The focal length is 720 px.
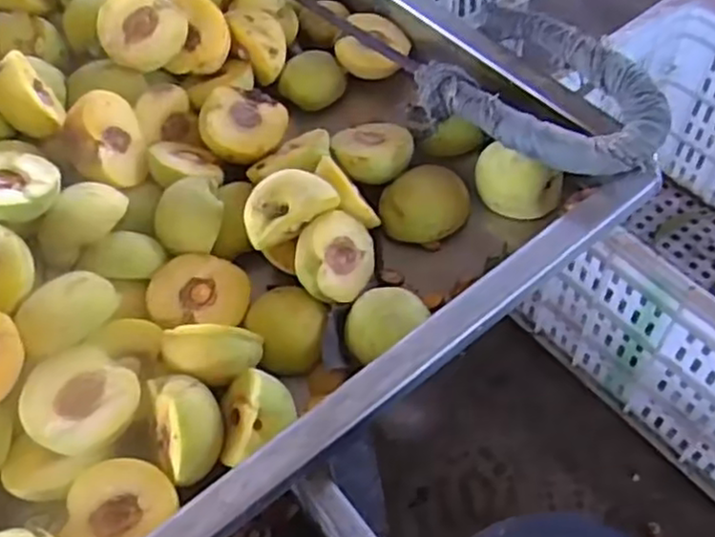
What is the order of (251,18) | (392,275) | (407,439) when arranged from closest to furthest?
(392,275) → (251,18) → (407,439)

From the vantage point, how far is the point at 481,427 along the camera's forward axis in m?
0.848

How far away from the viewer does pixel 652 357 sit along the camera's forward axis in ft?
2.398

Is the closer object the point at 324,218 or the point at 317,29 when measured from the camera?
the point at 324,218

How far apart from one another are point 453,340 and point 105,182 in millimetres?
255

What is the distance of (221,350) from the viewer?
0.409 m

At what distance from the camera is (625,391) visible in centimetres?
82.7

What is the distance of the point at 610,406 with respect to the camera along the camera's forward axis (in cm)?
85.8

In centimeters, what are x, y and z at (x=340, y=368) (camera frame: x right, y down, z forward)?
(-1.0, 6.0, 42.9)

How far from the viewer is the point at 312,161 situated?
0.485 meters

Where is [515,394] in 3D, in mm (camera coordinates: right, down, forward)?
(192, 152, 866)

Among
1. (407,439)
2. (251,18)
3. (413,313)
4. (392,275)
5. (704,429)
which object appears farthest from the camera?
(407,439)

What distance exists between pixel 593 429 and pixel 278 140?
1.786 ft

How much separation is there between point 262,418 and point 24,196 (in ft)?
0.630

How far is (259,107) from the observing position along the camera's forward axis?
544mm

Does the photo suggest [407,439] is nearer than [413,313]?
No

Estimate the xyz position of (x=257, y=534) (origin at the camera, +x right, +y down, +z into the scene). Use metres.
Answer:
(-0.108, 0.287, 0.777)

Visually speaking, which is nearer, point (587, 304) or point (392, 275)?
point (392, 275)

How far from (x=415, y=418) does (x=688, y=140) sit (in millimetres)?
542

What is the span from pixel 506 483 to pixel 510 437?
0.063m

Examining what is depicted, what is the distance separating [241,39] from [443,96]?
0.175 m

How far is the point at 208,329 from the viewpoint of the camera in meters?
0.410

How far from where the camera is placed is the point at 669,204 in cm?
101.4
